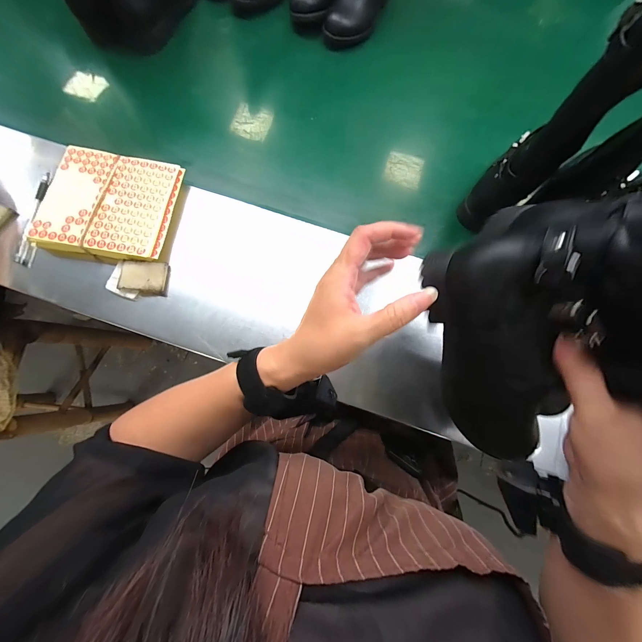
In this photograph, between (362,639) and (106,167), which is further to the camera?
(106,167)

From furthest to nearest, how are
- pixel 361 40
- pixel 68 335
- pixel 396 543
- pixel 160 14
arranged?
pixel 68 335
pixel 361 40
pixel 160 14
pixel 396 543

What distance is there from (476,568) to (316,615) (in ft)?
0.333

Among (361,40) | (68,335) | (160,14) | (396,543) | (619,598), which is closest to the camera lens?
(396,543)

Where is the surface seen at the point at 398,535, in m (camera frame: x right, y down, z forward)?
(0.052, 0.144, 0.189)

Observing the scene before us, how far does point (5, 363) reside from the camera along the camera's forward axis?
608mm

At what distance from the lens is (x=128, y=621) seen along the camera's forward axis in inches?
4.61

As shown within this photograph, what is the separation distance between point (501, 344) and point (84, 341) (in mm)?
1047

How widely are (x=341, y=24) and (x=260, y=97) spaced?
224 mm

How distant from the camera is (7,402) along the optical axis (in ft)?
1.911

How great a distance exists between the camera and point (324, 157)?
53.4cm

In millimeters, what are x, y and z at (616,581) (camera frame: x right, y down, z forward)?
(214, 188, 203)

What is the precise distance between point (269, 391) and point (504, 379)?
0.637 ft

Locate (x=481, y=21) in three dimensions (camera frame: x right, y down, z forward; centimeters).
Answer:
(45.6, -85.0, 79.6)

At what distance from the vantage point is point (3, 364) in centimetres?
60.4

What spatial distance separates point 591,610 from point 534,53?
3.892 ft

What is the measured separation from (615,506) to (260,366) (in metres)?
0.263

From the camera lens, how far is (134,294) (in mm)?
400

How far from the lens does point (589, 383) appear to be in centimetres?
18.8

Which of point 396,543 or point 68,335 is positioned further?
point 68,335

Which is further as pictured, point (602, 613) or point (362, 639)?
point (602, 613)

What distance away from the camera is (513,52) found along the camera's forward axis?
80.2 centimetres

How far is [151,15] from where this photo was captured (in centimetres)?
50.9
